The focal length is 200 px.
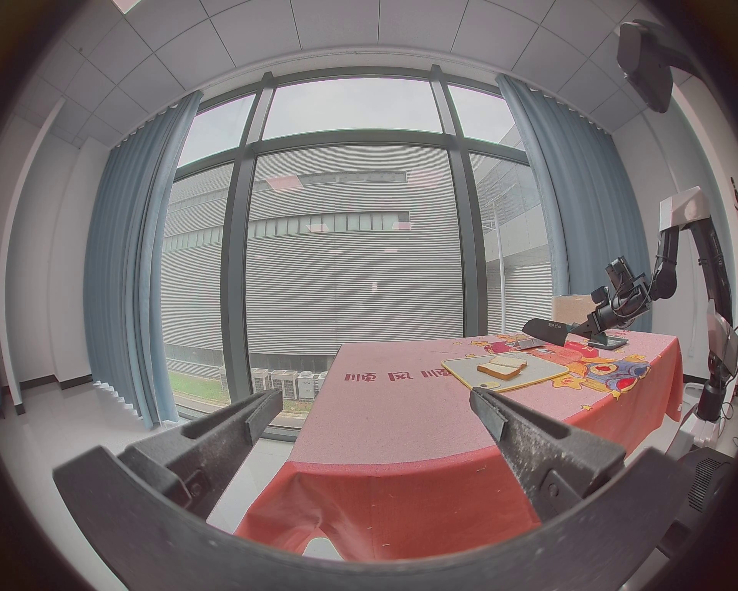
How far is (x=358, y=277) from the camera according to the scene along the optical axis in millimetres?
1193

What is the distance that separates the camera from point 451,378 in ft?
1.25

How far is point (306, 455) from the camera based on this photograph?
180 mm

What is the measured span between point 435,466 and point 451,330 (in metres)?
1.14

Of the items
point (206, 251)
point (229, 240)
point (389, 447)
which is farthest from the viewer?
point (206, 251)

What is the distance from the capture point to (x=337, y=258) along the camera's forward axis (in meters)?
1.19

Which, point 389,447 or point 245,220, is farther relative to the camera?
point 245,220

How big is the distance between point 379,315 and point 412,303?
21.4 cm

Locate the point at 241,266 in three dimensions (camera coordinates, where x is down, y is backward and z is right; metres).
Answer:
(-0.170, -1.148, -0.806)

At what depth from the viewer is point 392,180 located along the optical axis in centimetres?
119.7

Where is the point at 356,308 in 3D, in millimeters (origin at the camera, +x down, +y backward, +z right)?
(95, -1192, -69)

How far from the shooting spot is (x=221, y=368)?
1.11 meters

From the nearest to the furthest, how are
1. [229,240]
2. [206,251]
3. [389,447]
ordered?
[389,447] → [229,240] → [206,251]

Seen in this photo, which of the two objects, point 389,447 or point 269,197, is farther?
point 269,197

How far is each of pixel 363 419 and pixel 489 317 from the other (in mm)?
1176

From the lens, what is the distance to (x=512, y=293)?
115.9 cm

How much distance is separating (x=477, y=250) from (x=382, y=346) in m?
0.80

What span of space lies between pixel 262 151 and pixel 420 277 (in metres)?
1.40

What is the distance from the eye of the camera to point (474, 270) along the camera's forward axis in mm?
1068

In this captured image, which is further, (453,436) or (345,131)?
(345,131)

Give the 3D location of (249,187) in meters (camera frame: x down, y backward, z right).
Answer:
(-0.725, -1.163, -0.818)

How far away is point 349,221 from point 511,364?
3.600 ft

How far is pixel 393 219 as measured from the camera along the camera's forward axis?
47.14 inches
